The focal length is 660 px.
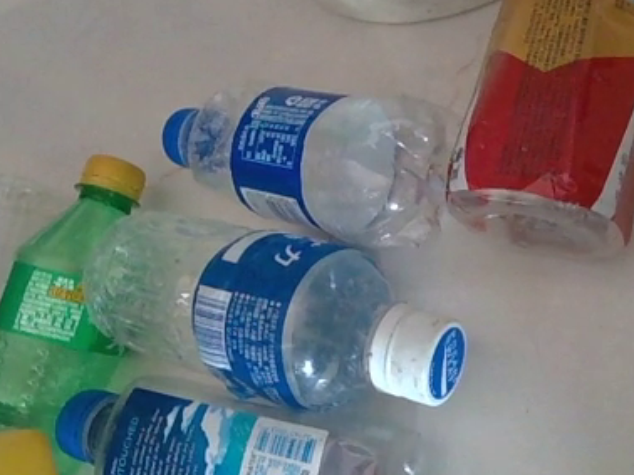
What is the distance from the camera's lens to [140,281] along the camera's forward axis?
26.9 cm

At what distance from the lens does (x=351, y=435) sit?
21.3 centimetres

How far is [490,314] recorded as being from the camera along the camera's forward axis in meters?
0.244

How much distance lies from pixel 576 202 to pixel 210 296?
0.129 meters

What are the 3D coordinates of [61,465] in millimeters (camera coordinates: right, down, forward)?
(-116, 104, 310)

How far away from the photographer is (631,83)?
0.194 metres

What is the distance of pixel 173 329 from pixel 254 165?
7.0 centimetres

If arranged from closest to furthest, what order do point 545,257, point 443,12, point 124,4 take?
point 545,257 → point 443,12 → point 124,4

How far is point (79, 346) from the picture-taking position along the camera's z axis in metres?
0.304

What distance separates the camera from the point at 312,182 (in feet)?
0.790

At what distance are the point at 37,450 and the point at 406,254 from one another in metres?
0.193

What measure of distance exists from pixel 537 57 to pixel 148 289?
168mm

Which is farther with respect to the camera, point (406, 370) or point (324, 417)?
point (324, 417)

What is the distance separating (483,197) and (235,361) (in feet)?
0.334

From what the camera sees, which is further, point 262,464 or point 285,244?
point 285,244

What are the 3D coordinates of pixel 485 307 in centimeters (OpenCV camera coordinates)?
(6.4, 2.7, 24.6)

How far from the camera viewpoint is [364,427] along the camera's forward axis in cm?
21.8

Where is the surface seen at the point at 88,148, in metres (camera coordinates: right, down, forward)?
(-0.140, -0.055, 0.417)

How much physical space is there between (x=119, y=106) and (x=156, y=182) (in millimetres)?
73

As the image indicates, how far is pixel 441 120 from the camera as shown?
230mm

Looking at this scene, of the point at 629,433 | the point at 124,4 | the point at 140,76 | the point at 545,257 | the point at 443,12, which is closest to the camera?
the point at 629,433

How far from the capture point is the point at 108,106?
0.421 meters

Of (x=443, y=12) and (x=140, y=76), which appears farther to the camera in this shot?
(x=140, y=76)
